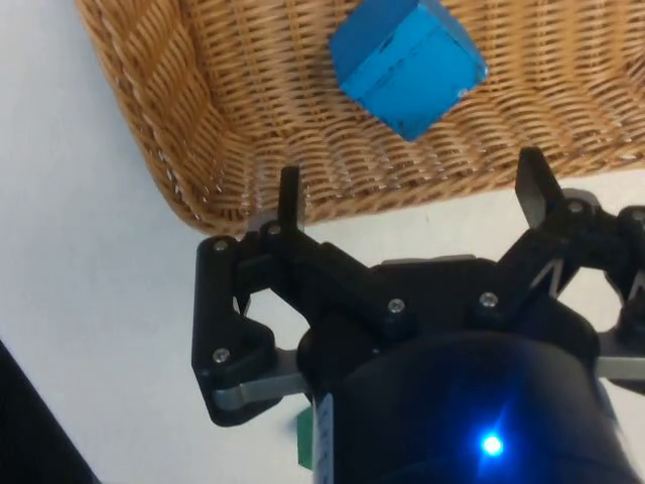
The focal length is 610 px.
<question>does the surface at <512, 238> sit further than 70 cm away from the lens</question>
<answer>No.</answer>
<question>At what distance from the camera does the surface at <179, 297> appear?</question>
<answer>45.3 cm.</answer>
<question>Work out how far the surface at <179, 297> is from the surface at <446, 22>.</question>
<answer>27.5 cm.</answer>
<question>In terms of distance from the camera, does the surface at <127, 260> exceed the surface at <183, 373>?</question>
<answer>No.</answer>
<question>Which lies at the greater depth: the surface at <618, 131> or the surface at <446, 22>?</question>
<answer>The surface at <618, 131>.</answer>
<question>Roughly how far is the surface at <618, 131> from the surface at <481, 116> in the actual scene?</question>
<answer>7.1 cm.</answer>
